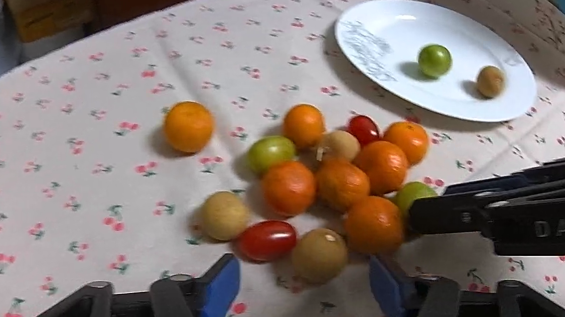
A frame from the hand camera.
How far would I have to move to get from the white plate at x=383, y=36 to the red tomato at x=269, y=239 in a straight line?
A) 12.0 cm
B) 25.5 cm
B) 25.5 cm
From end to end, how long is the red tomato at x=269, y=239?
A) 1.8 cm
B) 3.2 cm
B) 3.2 cm
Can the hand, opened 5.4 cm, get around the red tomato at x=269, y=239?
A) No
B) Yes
B) Yes
